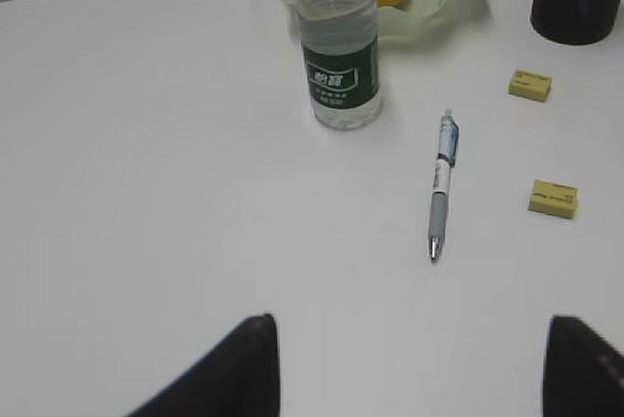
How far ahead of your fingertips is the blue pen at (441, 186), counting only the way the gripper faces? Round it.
13 in
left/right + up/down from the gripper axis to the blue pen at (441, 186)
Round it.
right by 1 in, down by 3 in
